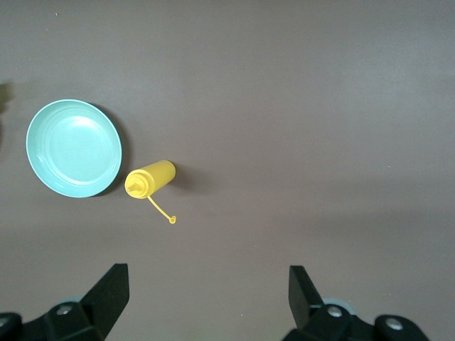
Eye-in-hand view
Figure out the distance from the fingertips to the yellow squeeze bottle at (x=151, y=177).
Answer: 299 mm
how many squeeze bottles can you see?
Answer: there's one squeeze bottle.
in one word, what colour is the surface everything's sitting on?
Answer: grey
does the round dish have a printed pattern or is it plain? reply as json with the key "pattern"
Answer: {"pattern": "plain"}
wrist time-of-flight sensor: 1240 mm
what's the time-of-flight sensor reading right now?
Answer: the time-of-flight sensor reads 1240 mm.
